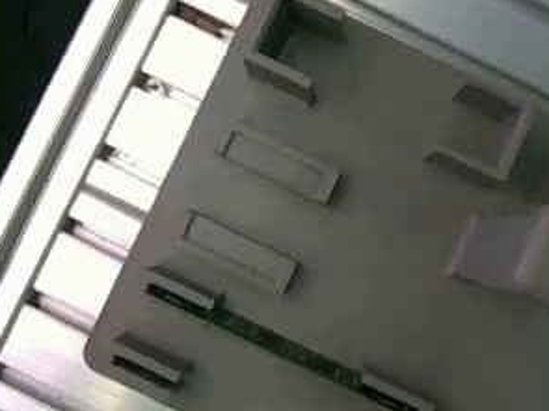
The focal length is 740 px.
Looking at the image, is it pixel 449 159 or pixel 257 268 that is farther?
pixel 257 268

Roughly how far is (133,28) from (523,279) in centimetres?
23.6

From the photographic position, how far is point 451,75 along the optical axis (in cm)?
35.0

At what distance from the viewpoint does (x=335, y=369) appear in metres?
0.346

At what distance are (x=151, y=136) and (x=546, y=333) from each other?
215mm

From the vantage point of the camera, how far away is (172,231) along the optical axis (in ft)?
1.164

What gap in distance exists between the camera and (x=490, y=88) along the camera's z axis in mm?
313

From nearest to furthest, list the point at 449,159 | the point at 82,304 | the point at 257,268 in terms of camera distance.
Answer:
the point at 449,159 < the point at 257,268 < the point at 82,304

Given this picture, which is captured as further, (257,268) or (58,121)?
(58,121)

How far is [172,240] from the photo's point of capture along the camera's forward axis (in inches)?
13.84

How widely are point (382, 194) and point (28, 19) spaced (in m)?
1.017

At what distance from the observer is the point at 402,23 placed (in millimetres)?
360

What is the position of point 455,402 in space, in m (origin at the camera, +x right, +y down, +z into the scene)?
(0.087, 0.095, 0.348)

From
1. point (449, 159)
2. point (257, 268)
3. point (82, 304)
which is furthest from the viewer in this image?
point (82, 304)

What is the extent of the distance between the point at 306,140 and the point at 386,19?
0.073 metres

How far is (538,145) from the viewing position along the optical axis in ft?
1.142

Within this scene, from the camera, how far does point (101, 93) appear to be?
0.368 meters

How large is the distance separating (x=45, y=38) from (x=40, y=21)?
0.029 m

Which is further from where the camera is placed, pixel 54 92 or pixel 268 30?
pixel 54 92

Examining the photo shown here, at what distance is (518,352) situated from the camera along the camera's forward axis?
0.347 meters

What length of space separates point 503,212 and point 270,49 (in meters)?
0.135

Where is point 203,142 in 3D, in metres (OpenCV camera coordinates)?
(-0.033, -0.030, 0.357)

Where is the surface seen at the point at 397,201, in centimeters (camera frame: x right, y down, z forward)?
(5.9, -0.2, 35.1)
